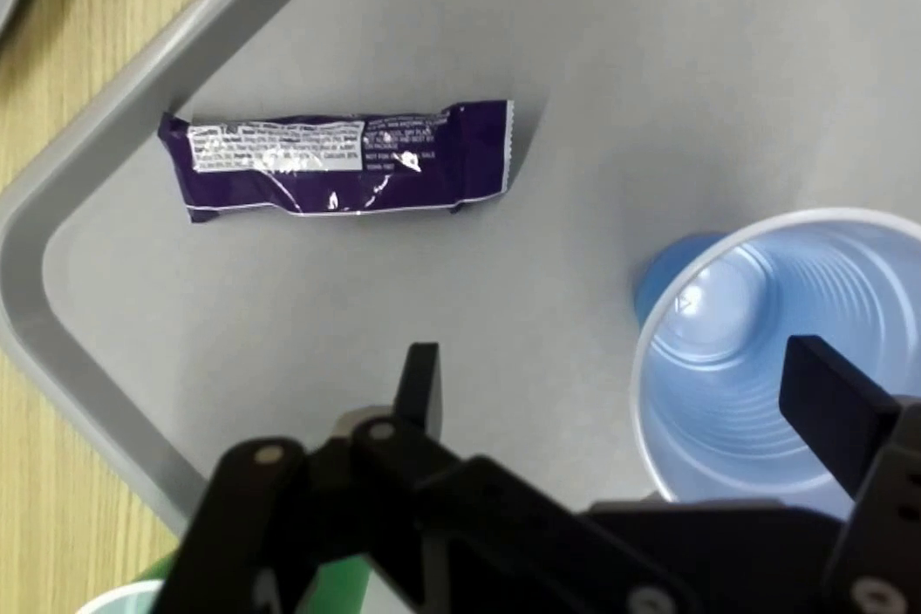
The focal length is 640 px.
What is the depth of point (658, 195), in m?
0.27
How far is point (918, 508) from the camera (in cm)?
8.8
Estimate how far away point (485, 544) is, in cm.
8.4
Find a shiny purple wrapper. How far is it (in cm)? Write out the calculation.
Location: (408, 181)
Opposite edges: (173, 166), (510, 157)
Size in pixels = √((510 - 173)² + (166 - 157)²) = 337 px
Physical size ≈ 13.7 cm
Depth = focal length × physical size / size in pixels = 640 × 13.7 / 337 = 26.0 cm
